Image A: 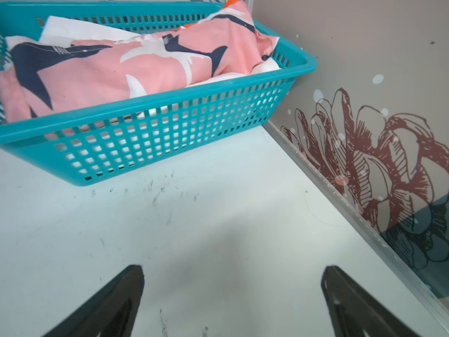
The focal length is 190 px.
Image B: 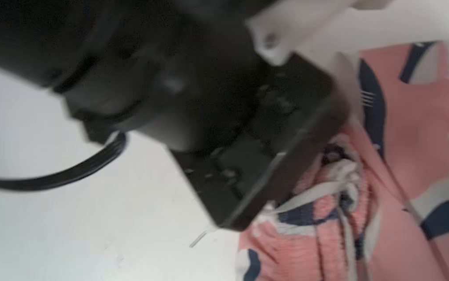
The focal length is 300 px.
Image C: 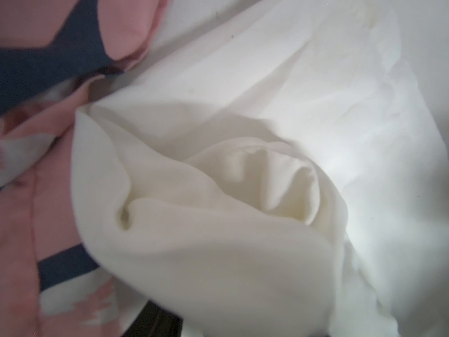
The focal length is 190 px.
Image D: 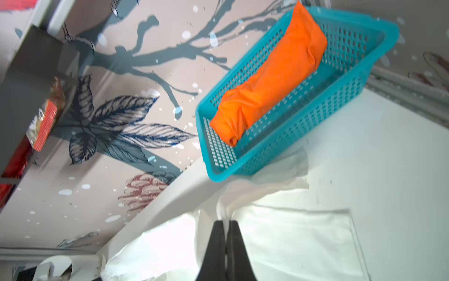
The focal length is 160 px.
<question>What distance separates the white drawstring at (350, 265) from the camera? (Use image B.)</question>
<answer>146 mm</answer>
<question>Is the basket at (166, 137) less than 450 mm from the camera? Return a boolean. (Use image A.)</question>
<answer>True</answer>
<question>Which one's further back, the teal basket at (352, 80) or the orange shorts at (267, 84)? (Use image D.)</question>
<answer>The orange shorts</answer>
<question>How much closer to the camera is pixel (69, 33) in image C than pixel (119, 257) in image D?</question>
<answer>307 mm</answer>
